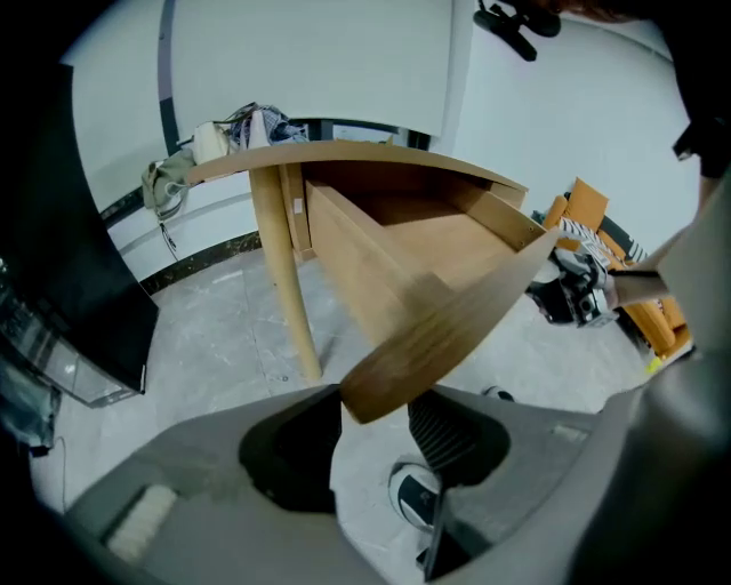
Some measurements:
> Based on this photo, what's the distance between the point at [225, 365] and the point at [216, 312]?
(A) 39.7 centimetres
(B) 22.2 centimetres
B
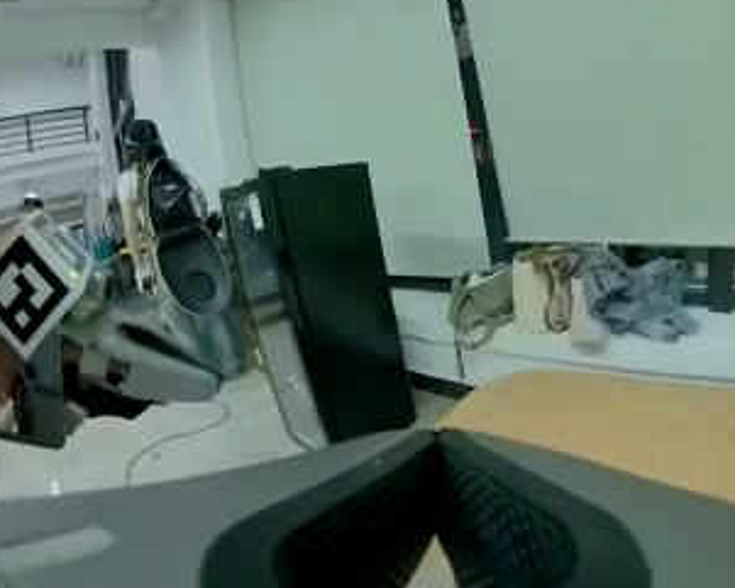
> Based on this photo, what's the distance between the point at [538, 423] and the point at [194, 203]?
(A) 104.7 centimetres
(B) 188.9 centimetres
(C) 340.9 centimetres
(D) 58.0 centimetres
B
